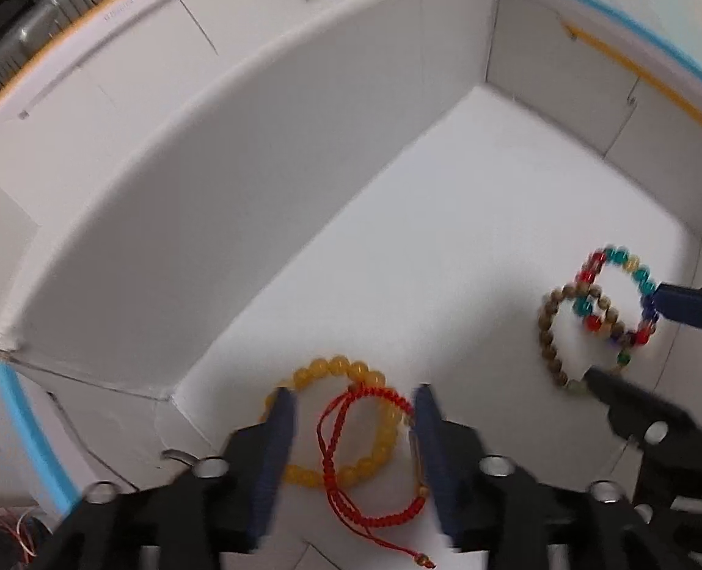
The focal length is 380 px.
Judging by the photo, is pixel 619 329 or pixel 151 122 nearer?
pixel 619 329

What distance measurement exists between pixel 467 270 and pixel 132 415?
0.618 ft

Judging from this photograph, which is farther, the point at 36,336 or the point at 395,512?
the point at 395,512

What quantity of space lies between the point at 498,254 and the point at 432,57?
4.94 inches

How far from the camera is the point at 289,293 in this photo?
0.209 m

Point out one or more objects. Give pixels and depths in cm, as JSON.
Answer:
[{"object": "white cardboard box", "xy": [246, 165], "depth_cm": 14.4}]

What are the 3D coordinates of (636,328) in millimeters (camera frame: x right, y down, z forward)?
(174, 23, 179)

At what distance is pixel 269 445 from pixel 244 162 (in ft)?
0.352

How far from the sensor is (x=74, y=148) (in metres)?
0.239

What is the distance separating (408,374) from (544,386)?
0.244 ft

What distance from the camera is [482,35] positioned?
0.695 ft

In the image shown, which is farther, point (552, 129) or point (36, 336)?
point (552, 129)

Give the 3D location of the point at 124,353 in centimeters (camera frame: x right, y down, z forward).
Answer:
(-10.2, 2.9, 14.4)

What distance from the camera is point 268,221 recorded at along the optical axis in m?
0.178

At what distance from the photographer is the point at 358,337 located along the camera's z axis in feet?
0.642

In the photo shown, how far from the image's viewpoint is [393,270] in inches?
8.20

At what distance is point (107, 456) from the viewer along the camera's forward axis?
9.9cm

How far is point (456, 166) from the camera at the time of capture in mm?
233
